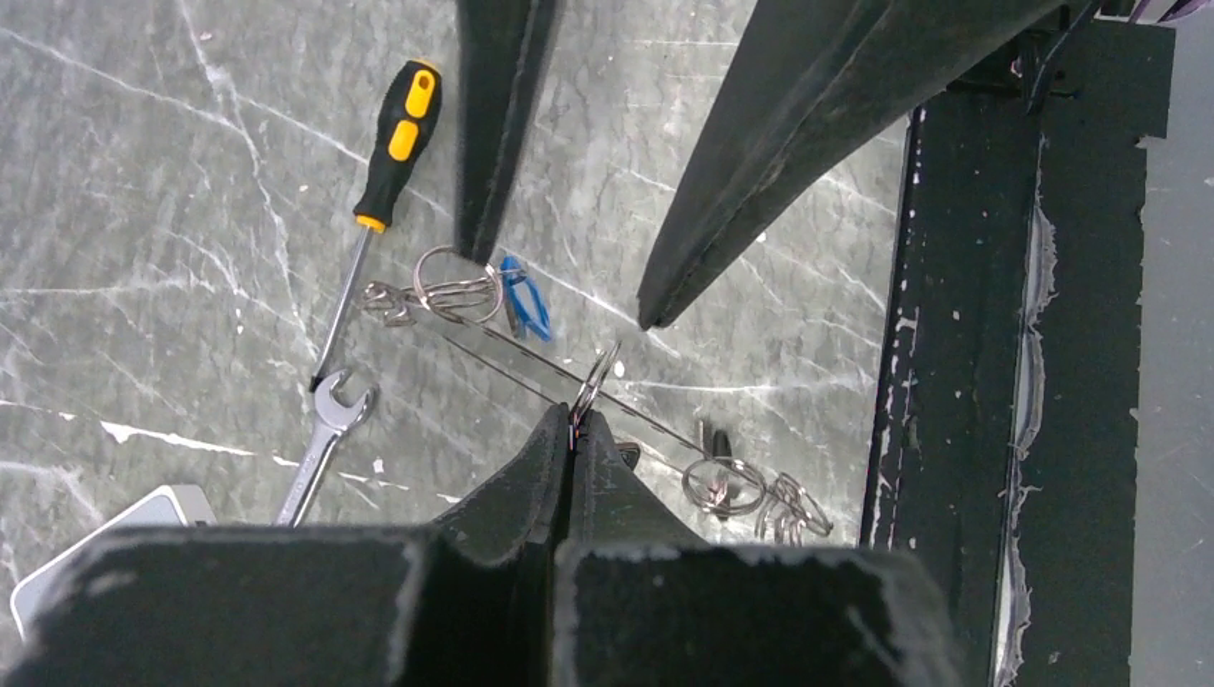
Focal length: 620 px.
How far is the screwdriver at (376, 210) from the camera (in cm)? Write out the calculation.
Real size ≈ 19.5 cm
Edge pixels: (318, 385), (426, 62)
Size in pixels = √((426 - 318)² + (385 - 62)²) = 341 px
Distance = focal length × real size / size in pixels = 620 × 19.5 / 341 = 35.5 cm
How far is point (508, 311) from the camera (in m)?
0.347
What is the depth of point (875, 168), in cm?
34.0
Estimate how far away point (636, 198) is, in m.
0.352
